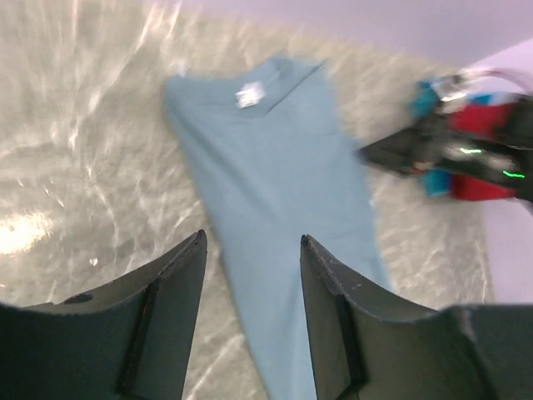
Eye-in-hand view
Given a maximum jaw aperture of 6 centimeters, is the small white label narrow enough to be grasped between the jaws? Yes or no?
yes

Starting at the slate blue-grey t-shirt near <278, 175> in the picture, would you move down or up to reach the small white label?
up

